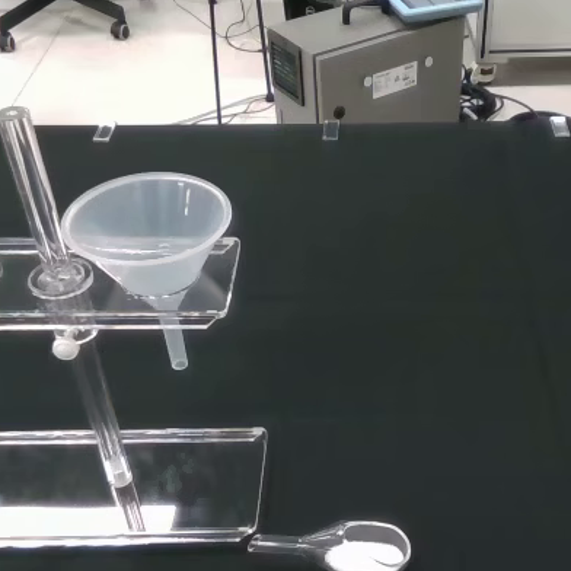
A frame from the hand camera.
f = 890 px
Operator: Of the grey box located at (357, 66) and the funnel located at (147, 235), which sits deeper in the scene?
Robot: The grey box
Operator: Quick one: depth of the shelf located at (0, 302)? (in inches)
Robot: 19.6 inches
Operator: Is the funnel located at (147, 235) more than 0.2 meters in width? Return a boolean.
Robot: False
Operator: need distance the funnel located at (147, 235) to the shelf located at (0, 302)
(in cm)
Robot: 8.8 centimeters
